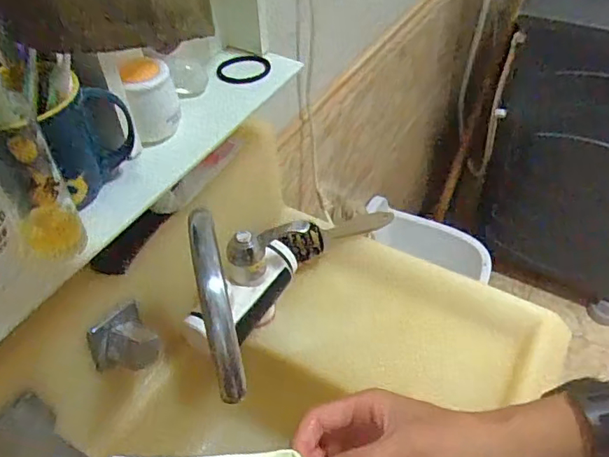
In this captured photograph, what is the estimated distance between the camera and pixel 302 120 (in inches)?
36.47

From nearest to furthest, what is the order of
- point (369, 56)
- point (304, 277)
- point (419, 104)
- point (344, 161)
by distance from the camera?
point (304, 277), point (369, 56), point (344, 161), point (419, 104)

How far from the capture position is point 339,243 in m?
0.758

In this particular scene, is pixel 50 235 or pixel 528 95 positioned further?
pixel 528 95

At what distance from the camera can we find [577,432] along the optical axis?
32.0 centimetres

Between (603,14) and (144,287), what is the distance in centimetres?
110.9

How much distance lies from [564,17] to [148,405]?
1166 millimetres

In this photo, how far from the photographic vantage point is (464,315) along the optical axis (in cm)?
70.1

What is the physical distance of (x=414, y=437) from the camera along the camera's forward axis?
311 mm

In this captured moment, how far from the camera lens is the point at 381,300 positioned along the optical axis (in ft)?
2.379

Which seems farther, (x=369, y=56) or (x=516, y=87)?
(x=516, y=87)

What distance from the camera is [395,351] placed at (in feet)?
2.321

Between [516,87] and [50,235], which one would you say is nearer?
[50,235]

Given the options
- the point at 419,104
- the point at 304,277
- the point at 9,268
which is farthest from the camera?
the point at 419,104

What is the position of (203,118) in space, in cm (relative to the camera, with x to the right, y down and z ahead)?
(-10.6, -11.5, 56.4)

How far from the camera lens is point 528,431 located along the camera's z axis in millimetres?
322

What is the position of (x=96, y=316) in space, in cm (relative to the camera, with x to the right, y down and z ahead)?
(-23.7, 10.0, 61.6)

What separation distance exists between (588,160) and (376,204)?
0.530 metres

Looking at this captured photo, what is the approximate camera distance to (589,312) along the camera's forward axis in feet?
5.348

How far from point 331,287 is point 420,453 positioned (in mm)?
429

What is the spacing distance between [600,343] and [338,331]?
119.1 centimetres

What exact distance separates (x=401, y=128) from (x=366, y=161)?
0.754ft

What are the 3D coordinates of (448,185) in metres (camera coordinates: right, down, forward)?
(0.459, -0.137, 1.723)
